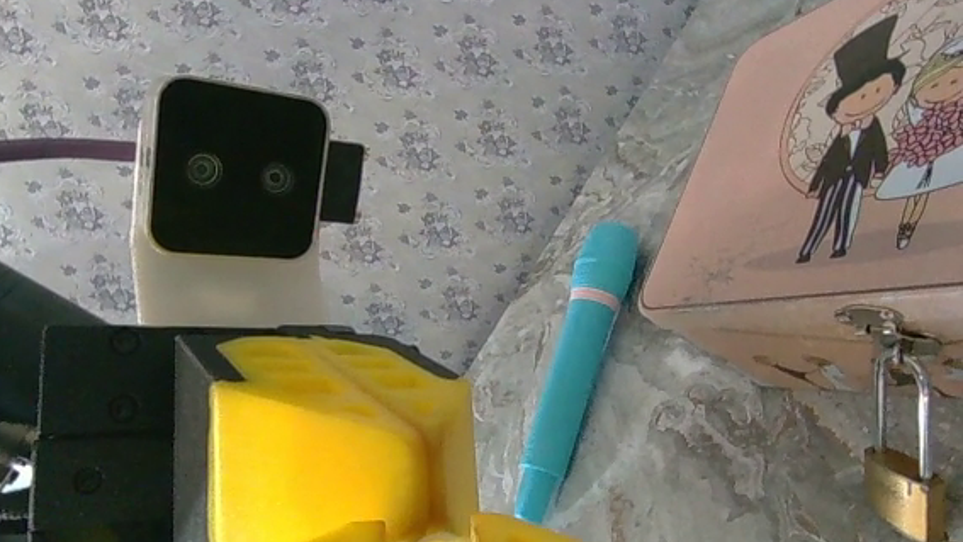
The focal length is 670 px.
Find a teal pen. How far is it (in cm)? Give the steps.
Location: (581, 367)
Edges: (548, 363), (597, 379)
Size in the image = √((597 - 548)² + (379 - 363)²) = 52 px
Actual size ≈ 3.7 cm
Distance from the camera = focal length × actual size / size in the image = 670 × 3.7 / 52 = 47.7 cm
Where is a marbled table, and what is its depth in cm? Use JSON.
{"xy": [726, 452], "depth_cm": 35.5}
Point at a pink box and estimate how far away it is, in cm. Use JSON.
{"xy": [802, 214], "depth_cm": 27.3}
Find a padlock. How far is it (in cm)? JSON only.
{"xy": [907, 491], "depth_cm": 24.3}
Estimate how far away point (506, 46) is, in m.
0.70
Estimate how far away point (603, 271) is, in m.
0.50
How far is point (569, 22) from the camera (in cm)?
71.0
